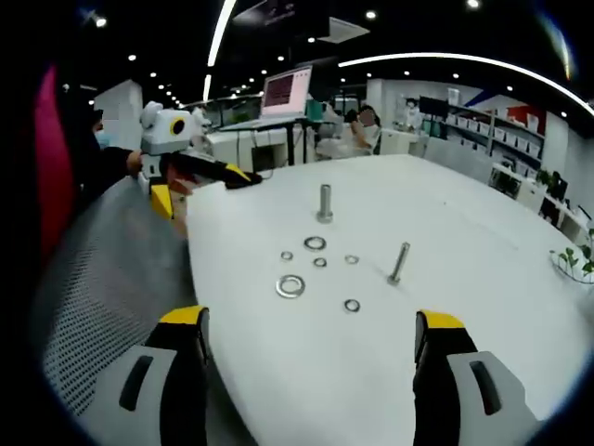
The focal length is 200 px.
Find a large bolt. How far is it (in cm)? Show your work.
Location: (325, 214)
Edges: (324, 184), (324, 223)
Size in the image = 223 - 184 = 39 px
True size ≈ 7.0 cm
Distance from the camera = focal length · true size / size in the image = 200 · 7.0 / 39 = 35.9 cm
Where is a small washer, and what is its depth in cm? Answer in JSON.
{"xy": [314, 243], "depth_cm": 30.6}
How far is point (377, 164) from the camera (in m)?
0.75
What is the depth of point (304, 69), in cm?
66.3
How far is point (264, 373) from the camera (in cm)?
13.8
